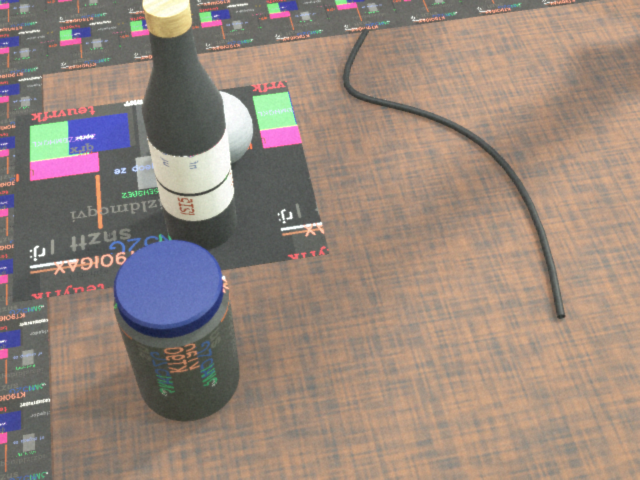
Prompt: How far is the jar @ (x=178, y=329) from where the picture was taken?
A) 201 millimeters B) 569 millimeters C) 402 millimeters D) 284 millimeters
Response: B) 569 millimeters

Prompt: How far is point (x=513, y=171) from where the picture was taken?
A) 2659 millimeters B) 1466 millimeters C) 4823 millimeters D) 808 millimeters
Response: D) 808 millimeters

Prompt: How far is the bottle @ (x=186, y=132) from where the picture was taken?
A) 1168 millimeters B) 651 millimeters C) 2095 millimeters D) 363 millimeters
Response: B) 651 millimeters

